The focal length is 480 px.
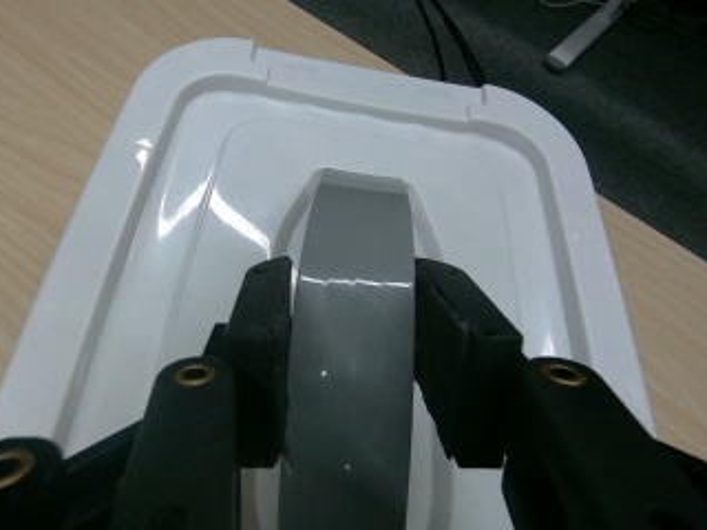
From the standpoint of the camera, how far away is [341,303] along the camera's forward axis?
0.094m

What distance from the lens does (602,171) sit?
1.353m

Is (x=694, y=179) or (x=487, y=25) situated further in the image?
(x=487, y=25)

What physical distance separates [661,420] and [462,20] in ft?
5.027

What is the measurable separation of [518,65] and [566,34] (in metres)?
0.284

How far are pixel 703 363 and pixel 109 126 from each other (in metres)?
0.416

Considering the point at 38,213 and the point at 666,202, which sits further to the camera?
the point at 666,202

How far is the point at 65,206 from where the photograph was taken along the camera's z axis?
10.76 inches

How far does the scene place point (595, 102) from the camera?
58.68 inches

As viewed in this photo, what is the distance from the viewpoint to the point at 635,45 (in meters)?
1.684

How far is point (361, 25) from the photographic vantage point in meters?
1.435

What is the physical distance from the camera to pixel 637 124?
1.479m

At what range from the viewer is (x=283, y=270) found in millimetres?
99

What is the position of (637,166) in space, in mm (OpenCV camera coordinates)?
(777, -271, 1390)

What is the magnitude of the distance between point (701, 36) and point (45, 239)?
2.193m

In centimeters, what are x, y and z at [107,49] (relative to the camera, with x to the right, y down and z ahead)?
(-18.3, -16.1, 34.0)

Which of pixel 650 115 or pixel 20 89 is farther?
pixel 650 115
